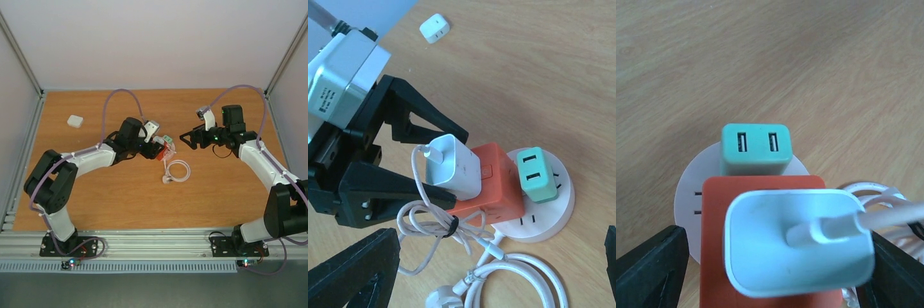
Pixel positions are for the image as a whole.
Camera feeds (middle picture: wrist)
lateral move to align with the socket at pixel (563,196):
right by 61 mm
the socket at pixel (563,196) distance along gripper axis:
134 mm
